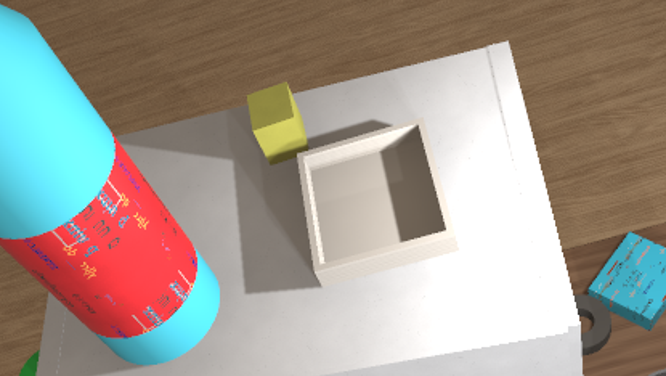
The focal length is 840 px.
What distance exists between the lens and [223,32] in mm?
2647

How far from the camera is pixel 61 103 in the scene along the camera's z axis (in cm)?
41.8

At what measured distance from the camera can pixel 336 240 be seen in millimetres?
579

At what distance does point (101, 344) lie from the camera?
1.909ft

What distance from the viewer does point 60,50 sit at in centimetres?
281.9
